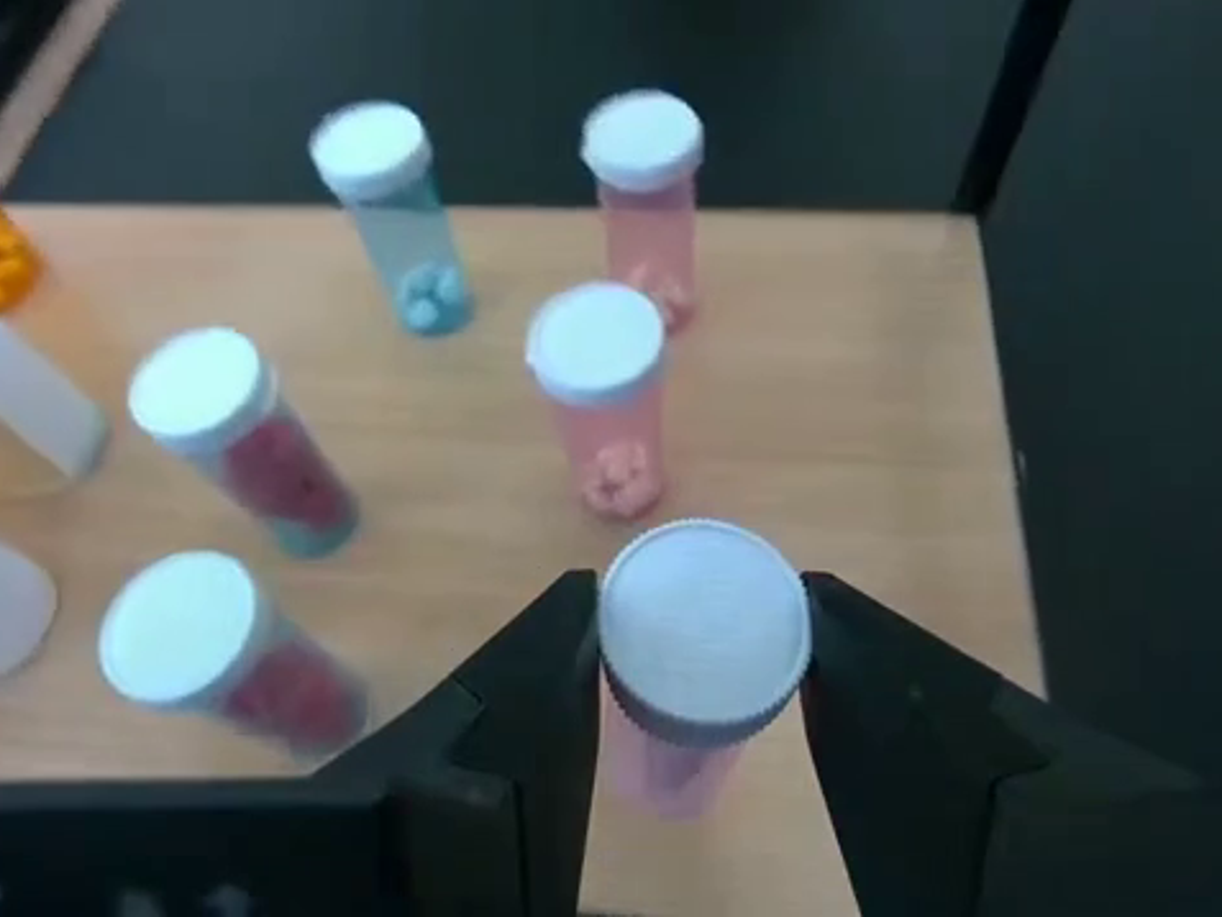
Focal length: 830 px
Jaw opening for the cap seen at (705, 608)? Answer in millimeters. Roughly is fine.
around 22 millimetres

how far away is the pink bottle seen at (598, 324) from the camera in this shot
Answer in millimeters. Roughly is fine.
around 158 millimetres

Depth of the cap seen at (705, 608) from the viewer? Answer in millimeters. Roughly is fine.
around 85 millimetres

